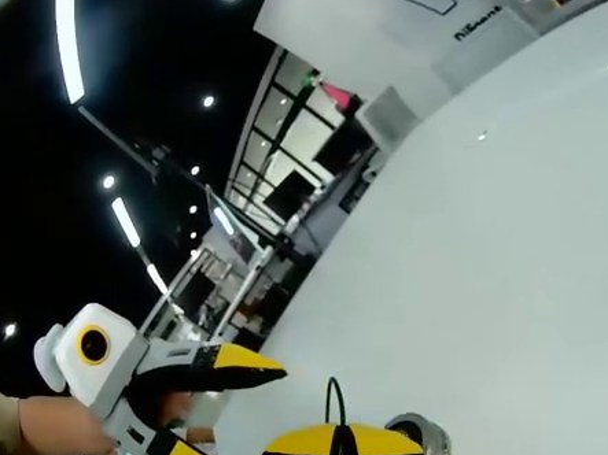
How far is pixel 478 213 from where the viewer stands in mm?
246

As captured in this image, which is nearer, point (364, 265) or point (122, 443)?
point (122, 443)

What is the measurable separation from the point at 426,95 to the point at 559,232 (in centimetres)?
212.9

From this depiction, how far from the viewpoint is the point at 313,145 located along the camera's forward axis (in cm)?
354.6

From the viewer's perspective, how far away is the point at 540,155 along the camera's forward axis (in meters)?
0.21

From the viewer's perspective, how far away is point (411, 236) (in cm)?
34.6

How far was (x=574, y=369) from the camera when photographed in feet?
0.24

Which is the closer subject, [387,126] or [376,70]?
[387,126]

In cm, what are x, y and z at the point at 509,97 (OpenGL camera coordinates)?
(35.7, 26.2, -39.7)

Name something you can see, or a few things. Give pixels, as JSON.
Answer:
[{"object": "flaring light strip", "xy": [70, 15]}]

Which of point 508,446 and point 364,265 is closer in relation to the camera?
point 508,446

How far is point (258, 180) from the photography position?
4.41 m

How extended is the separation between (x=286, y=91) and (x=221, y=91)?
0.75m

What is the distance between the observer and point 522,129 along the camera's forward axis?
0.28 meters

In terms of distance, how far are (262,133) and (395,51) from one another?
2.36 meters

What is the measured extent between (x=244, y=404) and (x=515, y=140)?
0.56 m

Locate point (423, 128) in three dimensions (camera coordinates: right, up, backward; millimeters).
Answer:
(404, 369, -928)

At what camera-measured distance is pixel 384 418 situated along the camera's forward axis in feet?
0.51
